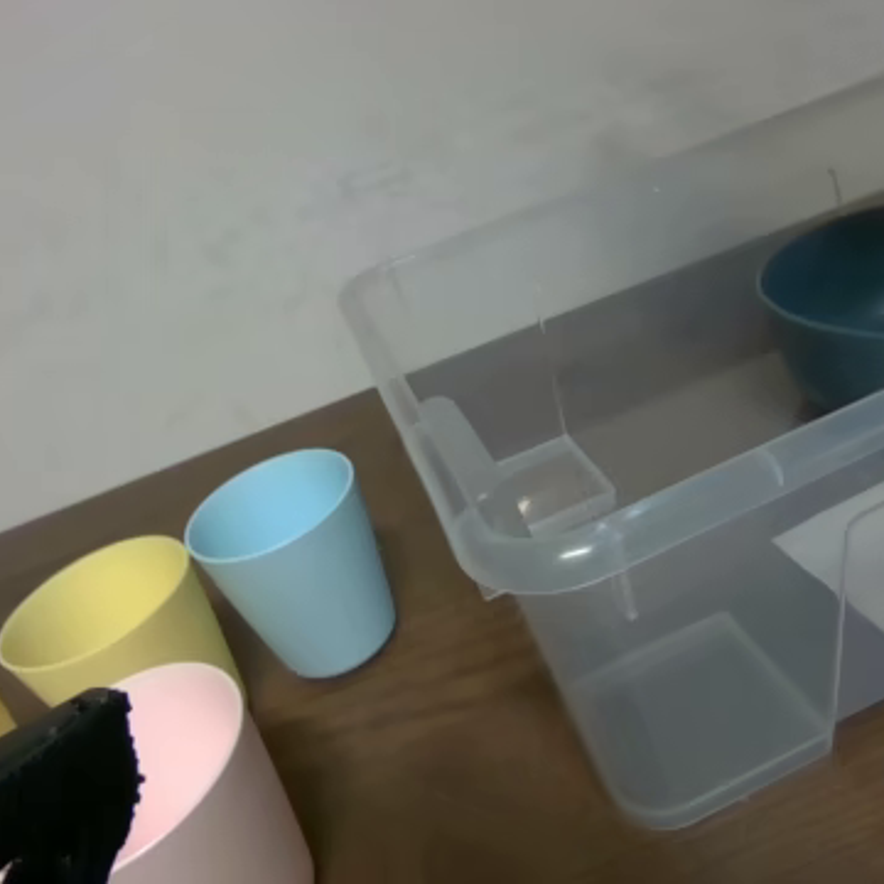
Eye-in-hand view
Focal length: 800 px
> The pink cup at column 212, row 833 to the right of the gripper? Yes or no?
no
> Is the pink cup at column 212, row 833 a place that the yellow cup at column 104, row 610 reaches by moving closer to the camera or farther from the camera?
closer
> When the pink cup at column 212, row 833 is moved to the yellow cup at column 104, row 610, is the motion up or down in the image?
up
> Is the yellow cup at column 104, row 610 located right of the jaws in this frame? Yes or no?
no
